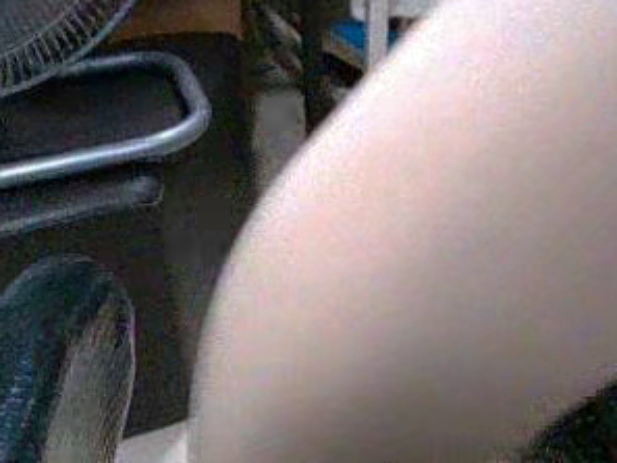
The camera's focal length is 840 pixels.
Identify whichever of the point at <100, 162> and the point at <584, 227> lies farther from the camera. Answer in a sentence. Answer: That's the point at <100, 162>.
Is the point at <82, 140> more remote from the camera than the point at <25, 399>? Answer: yes
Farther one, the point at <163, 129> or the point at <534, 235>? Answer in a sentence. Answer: That would be the point at <163, 129>.
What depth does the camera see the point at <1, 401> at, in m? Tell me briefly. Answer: About 0.064 m from the camera.
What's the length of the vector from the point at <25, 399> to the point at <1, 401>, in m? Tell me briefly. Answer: approx 0.002 m
